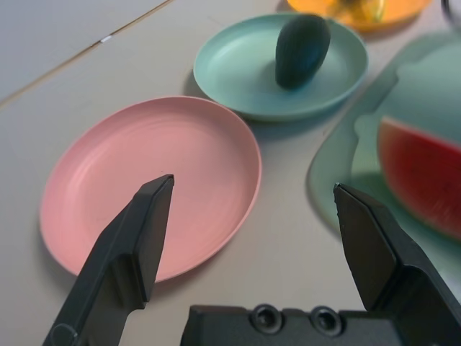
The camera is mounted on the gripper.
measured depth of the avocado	27 centimeters
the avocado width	5 centimeters
